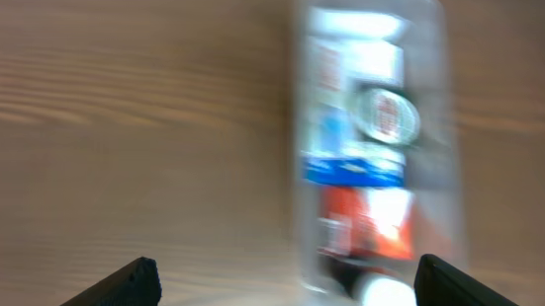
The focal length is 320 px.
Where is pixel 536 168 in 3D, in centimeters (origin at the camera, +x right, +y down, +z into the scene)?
(32.4, 1.9, 38.3)

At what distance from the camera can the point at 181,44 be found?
395mm

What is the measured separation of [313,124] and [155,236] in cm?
20.4

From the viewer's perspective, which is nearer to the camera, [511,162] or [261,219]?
[261,219]

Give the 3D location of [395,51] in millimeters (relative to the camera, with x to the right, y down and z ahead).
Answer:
(140, -115, 364)

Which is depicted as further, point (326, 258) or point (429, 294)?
point (326, 258)

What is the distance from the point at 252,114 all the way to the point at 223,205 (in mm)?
112

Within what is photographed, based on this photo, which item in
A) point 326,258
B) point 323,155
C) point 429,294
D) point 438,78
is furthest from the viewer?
point 438,78

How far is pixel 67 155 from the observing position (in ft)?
1.178

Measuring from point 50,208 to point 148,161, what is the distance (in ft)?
0.370

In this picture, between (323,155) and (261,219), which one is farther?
(261,219)

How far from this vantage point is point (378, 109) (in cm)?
32.6

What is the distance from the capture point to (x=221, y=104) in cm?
38.1

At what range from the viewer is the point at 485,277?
0.351m

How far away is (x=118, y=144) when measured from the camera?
1.196 ft

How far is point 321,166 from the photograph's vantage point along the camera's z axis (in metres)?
0.330

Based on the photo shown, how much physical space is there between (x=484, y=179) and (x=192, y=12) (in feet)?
1.348

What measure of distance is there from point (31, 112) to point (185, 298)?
10.72 inches

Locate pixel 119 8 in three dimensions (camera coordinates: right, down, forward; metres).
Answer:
(-0.189, -0.179, 0.401)

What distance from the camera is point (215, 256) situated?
1.125 ft

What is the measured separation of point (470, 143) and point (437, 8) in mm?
188

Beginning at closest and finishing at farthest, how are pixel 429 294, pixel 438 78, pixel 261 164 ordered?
pixel 429 294 → pixel 261 164 → pixel 438 78

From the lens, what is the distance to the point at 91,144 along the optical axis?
0.363 metres
